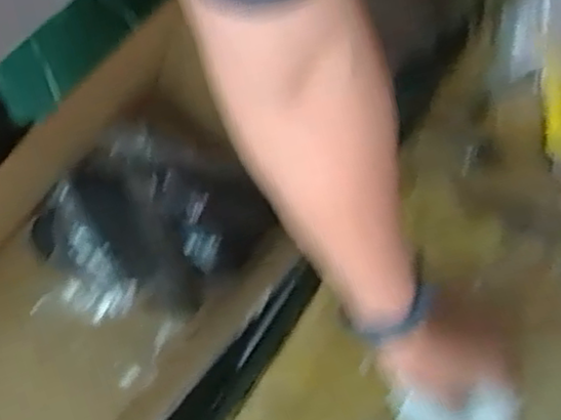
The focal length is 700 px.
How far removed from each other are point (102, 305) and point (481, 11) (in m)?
0.539

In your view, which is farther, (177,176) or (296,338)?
(177,176)

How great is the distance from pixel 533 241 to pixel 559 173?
7.0 cm

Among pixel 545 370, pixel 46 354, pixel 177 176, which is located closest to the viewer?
pixel 545 370

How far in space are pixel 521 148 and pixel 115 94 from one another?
1.624 ft

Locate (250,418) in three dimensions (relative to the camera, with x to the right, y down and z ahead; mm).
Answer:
(-30, 194, 667)

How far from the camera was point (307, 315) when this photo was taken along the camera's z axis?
678 millimetres

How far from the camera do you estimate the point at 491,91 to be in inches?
28.85

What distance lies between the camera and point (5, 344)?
899 millimetres

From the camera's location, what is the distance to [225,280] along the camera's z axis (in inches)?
41.81

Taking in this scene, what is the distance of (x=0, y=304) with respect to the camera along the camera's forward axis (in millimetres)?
907

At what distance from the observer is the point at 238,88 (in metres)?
0.412

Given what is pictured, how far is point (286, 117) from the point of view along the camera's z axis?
0.419 meters

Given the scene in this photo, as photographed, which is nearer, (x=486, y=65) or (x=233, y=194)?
(x=486, y=65)

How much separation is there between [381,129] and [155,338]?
1.782 ft

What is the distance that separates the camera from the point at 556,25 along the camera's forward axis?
715mm

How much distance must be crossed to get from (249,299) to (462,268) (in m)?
0.391

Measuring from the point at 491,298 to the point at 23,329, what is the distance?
57.4 centimetres

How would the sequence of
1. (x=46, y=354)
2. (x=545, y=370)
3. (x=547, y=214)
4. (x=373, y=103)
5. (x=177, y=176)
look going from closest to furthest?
1. (x=373, y=103)
2. (x=545, y=370)
3. (x=547, y=214)
4. (x=46, y=354)
5. (x=177, y=176)

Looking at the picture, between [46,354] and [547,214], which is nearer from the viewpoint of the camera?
[547,214]

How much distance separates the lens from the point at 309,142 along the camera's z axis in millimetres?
433

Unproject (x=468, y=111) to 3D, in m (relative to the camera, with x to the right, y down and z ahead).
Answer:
(0.174, -0.095, 0.731)

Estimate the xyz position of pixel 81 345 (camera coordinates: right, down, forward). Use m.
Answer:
(-0.260, 0.179, 0.893)
